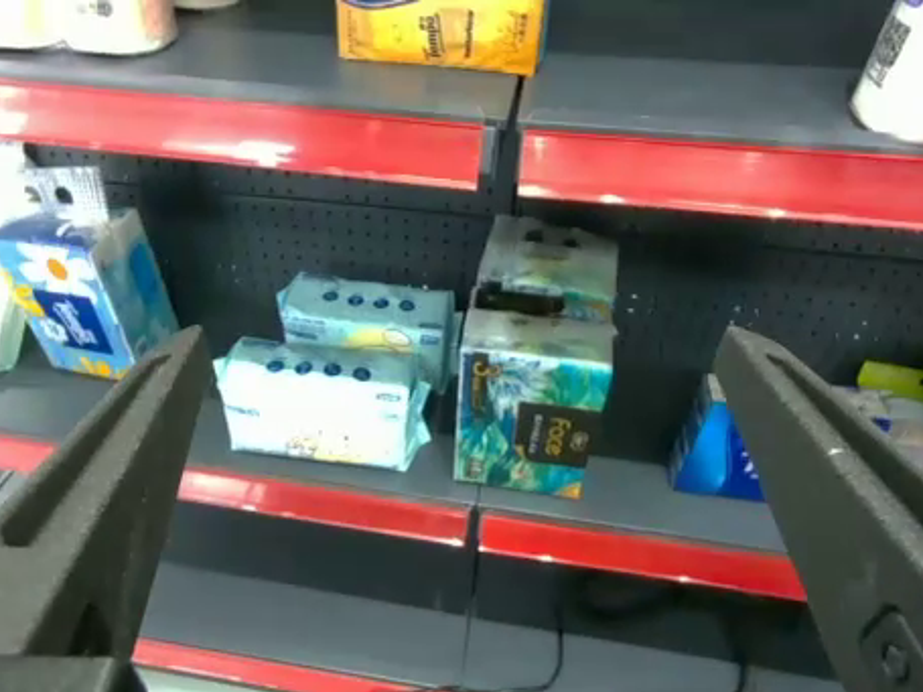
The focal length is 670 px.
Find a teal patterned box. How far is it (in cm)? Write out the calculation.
Location: (532, 358)
Edge pixels: (459, 395), (602, 412)
Span in pixels = √((602 - 459)² + (412 - 395)²) = 144 px
True span ≈ 13.1 cm
Distance from the camera = focal length · true span / span in pixels = 670 · 13.1 / 144 = 61.0 cm
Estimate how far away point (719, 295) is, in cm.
81.1
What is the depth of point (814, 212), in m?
0.399
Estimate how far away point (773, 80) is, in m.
0.470
